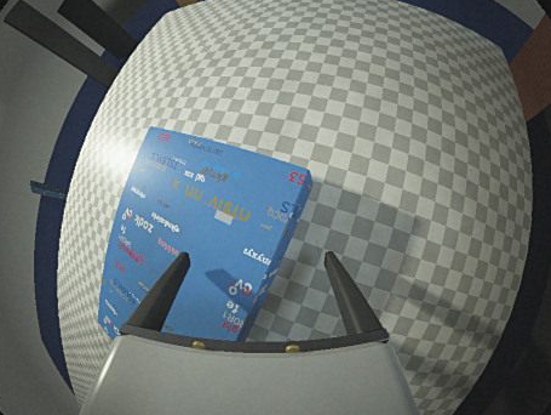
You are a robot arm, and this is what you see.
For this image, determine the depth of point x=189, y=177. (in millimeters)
145 millimeters

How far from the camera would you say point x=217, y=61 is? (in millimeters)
207 millimeters

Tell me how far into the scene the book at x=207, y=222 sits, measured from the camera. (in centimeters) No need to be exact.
14 centimeters

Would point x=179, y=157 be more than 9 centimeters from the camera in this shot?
yes

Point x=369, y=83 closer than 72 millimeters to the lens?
no

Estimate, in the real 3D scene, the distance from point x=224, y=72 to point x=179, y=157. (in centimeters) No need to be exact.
13 centimeters

